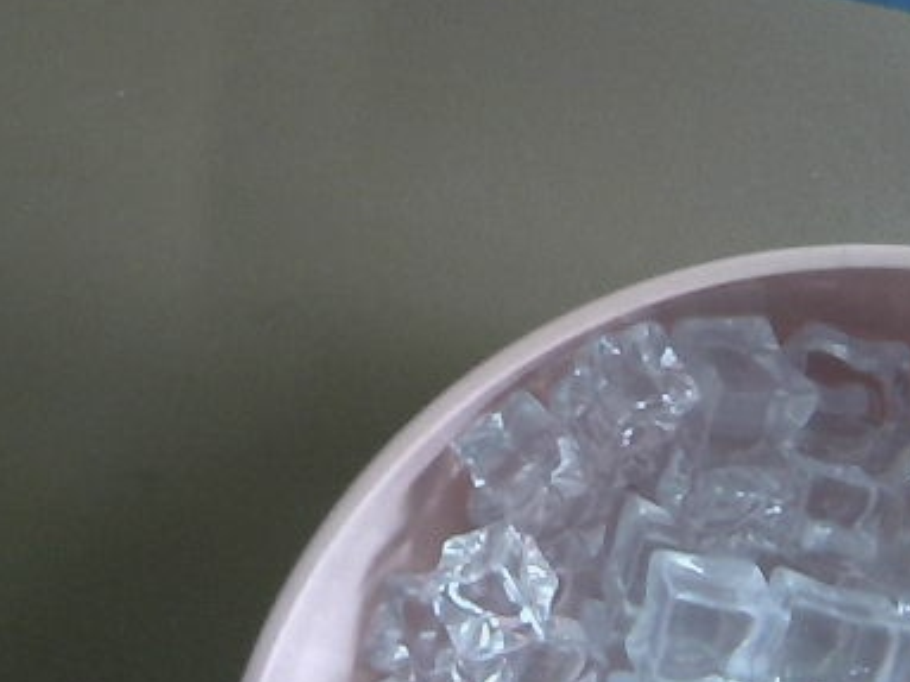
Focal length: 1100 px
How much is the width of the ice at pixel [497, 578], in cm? 2.4
